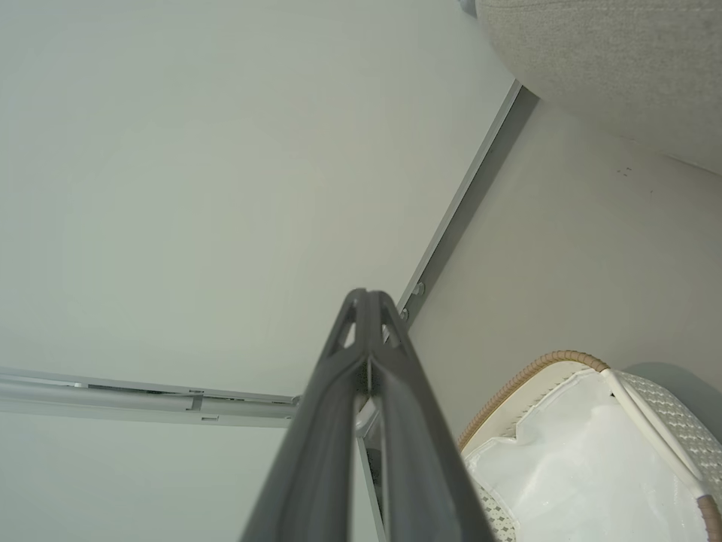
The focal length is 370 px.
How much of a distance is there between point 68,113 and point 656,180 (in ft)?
2.829

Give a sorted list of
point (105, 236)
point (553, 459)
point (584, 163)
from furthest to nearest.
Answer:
point (105, 236), point (584, 163), point (553, 459)

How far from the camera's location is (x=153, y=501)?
0.657 metres

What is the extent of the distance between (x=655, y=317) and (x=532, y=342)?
0.621ft

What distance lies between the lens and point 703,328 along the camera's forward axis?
403 mm

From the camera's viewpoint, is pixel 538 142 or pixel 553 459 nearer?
pixel 553 459

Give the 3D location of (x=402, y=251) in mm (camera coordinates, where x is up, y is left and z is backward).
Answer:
(42, -93, -824)

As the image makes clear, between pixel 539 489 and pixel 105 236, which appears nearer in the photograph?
pixel 539 489

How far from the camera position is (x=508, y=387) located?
1.451 feet

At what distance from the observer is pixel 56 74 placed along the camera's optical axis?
1.732 ft

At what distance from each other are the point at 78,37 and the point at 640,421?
0.818 metres

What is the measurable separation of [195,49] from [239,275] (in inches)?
16.40

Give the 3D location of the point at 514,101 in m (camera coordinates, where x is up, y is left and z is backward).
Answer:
(0.323, -0.292, -0.702)

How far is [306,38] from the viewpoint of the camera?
0.573m

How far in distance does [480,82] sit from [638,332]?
0.476 m

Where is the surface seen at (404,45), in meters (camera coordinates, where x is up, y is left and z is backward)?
(0.371, -0.073, -0.603)

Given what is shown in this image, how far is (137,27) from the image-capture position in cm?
52.2

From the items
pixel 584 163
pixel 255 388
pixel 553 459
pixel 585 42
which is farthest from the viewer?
pixel 255 388

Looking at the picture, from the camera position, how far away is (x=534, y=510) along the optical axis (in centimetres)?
47.4

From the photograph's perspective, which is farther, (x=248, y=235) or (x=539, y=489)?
(x=248, y=235)

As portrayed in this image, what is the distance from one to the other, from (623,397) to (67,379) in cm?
105.6

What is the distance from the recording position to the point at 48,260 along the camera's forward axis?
2.213 feet

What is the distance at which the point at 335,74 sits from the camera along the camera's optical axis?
0.608 metres
